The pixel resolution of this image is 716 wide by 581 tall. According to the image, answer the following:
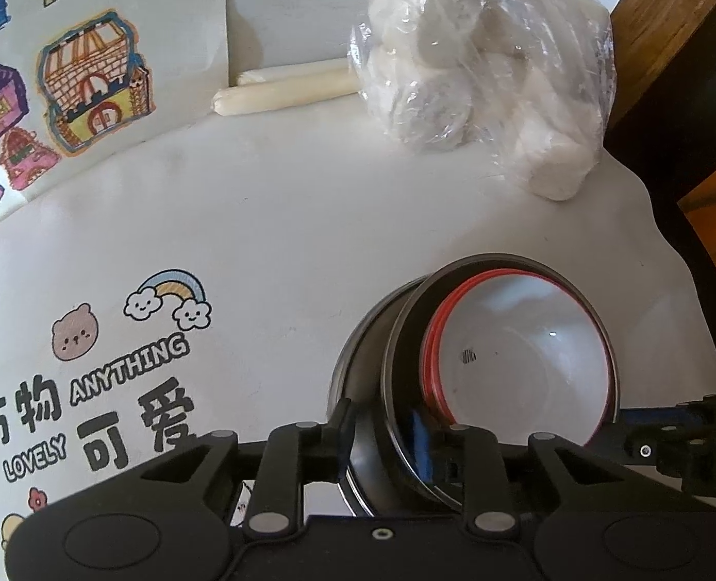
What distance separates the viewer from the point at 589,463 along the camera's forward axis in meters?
0.072

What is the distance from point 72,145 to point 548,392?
1.122 ft

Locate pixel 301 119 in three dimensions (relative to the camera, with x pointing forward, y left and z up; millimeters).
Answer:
(273, 44, 131)

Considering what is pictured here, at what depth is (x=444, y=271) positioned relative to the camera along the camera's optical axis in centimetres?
16.4

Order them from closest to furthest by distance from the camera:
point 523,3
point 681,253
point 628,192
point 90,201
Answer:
point 523,3
point 90,201
point 628,192
point 681,253

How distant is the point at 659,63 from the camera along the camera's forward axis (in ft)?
0.756

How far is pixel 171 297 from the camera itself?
21.1cm

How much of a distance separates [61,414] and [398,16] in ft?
1.003

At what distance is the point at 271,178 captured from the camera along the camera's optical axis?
25.0cm

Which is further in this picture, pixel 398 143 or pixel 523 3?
pixel 398 143

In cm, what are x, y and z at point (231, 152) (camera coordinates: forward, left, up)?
(25.4, 9.1, 9.9)

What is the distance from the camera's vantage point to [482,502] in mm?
62

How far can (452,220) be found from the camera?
0.257m

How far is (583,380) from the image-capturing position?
148 millimetres

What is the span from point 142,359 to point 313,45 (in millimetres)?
256

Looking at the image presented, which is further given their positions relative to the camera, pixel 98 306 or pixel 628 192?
pixel 628 192

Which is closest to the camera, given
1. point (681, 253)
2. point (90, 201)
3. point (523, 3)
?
point (523, 3)

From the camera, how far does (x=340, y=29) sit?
0.255 m

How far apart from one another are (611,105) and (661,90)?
141mm

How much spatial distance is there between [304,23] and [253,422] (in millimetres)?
275

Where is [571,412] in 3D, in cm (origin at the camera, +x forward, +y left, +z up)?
(14.5, -9.4, -5.3)

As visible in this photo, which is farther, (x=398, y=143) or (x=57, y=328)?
(x=398, y=143)

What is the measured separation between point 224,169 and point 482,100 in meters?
0.184
